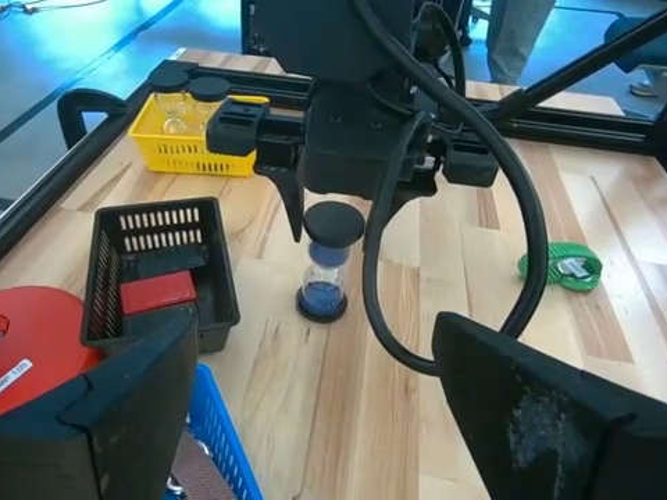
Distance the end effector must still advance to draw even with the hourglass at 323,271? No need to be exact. I'd say 23 centimeters.
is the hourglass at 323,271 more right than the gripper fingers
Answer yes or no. Yes.
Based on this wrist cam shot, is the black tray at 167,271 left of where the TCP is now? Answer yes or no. Yes.
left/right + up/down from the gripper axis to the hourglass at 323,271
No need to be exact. Go 2 centimeters right and 8 centimeters down.
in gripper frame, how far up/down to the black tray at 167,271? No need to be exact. You'd move 10 centimeters down.
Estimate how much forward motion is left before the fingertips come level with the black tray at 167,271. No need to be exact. Approx. 28 centimeters.
